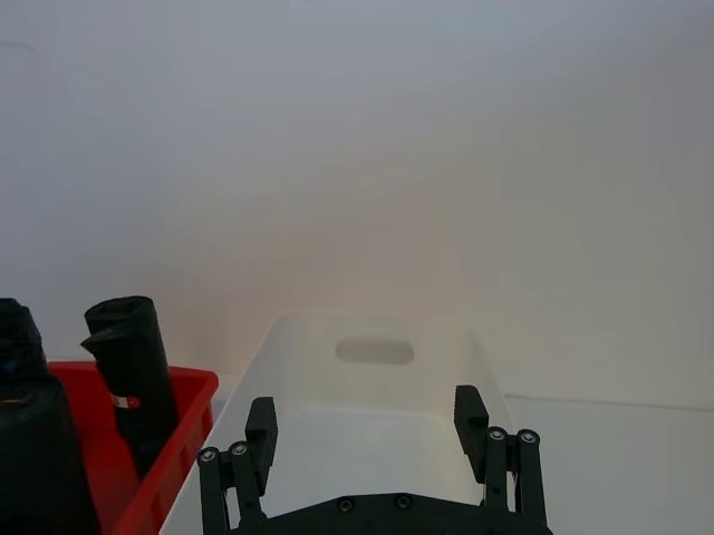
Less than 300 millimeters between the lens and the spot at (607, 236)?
No.
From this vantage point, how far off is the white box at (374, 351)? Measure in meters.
0.445 meters.
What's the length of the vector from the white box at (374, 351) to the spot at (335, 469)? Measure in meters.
0.116 meters.
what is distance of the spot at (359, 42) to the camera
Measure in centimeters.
37.5 centimeters.
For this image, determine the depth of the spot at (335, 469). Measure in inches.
15.4 inches.
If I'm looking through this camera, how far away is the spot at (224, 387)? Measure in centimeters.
50.6 centimeters.
